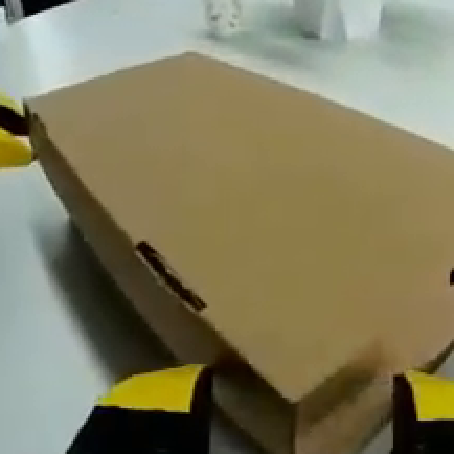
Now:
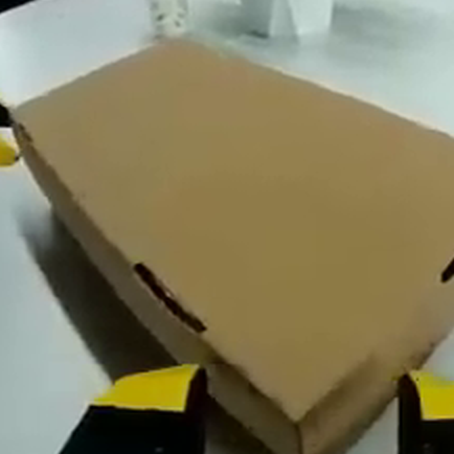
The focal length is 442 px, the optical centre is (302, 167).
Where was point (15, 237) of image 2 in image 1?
hidden
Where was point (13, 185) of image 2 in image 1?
hidden
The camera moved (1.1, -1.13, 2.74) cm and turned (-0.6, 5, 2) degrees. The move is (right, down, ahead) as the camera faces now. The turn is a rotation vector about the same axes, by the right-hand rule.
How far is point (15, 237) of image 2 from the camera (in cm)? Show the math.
In image 1: hidden, so can't triangulate
Depth by eye ≈ 28.8 cm
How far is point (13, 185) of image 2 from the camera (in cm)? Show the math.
In image 1: hidden, so can't triangulate
Depth by eye ≈ 34.4 cm
